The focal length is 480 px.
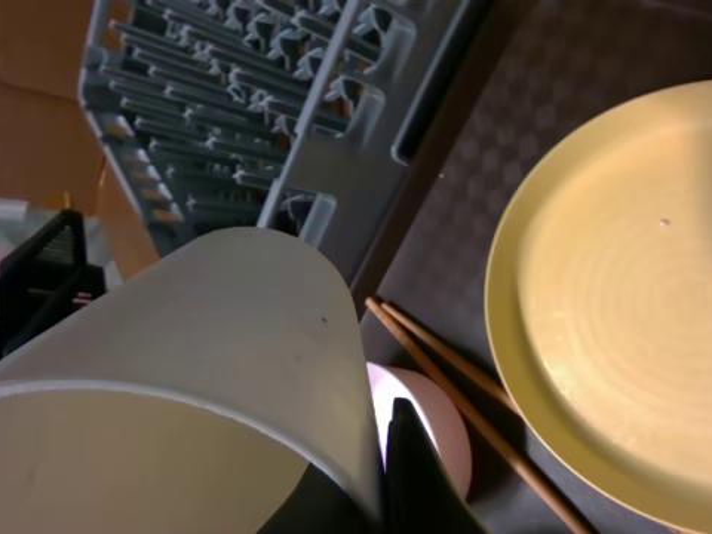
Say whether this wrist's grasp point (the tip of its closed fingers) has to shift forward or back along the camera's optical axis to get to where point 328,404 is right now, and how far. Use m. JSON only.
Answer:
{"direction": "back", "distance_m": 0.019}

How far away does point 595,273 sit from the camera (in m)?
0.240

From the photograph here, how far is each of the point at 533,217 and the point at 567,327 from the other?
0.199ft

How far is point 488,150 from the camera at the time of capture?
290 millimetres

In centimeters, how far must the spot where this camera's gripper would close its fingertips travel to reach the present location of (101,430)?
6.4

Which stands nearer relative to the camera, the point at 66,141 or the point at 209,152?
the point at 209,152

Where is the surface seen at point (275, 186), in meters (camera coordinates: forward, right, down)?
(0.282, -0.047, -0.047)

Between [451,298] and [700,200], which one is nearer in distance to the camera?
[700,200]

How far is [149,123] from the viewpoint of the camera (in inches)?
19.31

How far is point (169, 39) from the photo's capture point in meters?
0.588

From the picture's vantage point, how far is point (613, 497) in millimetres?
213

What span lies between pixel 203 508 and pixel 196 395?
0.074 metres

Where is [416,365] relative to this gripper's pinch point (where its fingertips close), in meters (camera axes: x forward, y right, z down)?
(0.229, 0.038, 0.032)

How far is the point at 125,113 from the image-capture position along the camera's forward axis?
2.001 feet

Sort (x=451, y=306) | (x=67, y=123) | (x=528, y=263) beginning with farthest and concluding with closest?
(x=67, y=123) → (x=451, y=306) → (x=528, y=263)

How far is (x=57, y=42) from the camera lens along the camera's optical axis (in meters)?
0.727

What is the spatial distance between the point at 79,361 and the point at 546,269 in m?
0.237

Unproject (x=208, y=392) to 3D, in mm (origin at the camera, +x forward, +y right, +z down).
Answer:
(63, -19, 16)

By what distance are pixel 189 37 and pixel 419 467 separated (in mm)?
621

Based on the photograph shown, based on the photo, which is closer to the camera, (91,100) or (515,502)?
(515,502)

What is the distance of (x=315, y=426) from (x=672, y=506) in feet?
0.695

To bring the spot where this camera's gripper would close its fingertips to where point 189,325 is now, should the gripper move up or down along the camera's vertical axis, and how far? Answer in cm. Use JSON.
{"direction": "up", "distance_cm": 2.5}

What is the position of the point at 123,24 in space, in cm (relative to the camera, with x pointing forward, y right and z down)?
(58.8, -28.2, -29.5)

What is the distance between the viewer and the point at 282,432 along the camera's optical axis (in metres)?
0.063

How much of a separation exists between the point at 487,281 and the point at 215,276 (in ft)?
0.624

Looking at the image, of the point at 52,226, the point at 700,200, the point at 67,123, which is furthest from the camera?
the point at 67,123

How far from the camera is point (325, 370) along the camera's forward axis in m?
0.085
